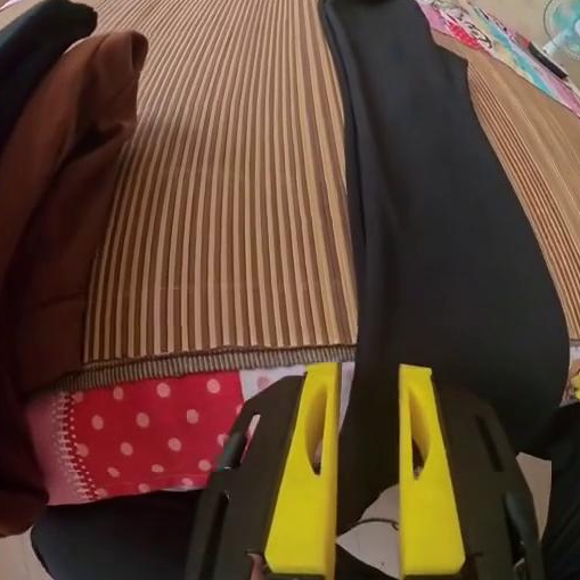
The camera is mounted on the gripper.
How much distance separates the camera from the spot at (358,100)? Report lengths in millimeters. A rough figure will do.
About 360 millimetres.
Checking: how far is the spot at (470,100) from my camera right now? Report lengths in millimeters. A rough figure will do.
About 486 millimetres.
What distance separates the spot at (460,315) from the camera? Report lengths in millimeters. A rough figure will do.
About 267 millimetres.
